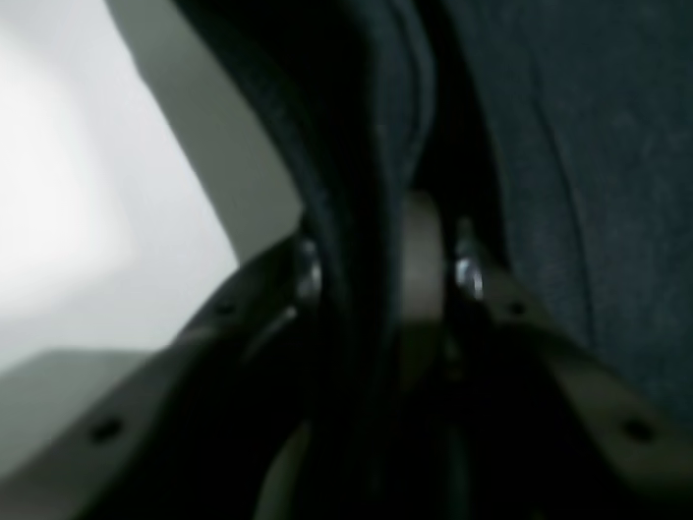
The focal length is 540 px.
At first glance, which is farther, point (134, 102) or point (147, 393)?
point (134, 102)

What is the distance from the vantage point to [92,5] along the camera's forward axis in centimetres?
12.0

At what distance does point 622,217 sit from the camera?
14.1 cm

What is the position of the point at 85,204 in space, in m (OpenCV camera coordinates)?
(-0.059, -0.013, 0.124)

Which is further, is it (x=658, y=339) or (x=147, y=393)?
(x=658, y=339)

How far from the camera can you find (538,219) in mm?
133

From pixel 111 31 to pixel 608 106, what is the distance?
12.7cm

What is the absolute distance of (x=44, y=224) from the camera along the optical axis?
0.401 ft

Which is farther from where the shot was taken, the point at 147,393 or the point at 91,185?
the point at 91,185

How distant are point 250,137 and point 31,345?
0.068 m

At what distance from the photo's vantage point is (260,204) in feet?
0.438

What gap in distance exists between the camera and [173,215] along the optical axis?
12.9 centimetres

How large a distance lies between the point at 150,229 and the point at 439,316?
7.2 centimetres

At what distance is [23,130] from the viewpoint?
0.119m

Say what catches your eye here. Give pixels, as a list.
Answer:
- black cloth (375, 169)

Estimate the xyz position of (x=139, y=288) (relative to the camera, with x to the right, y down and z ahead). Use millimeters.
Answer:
(-48, 6, 129)

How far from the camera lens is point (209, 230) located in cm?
13.1
